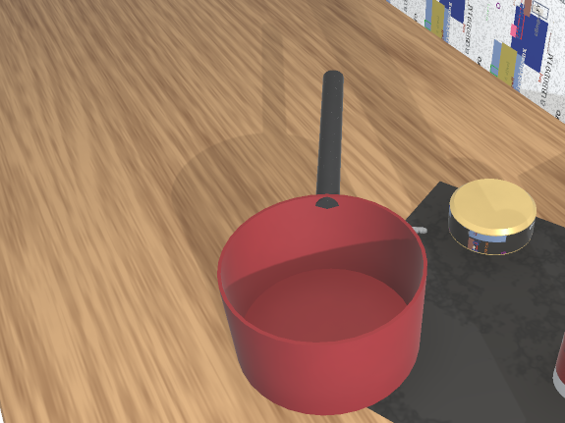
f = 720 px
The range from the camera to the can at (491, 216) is 68.8 centimetres.
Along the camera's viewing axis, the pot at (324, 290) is 67.7 centimetres out.
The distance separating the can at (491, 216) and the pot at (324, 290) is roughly 17.9 centimetres.
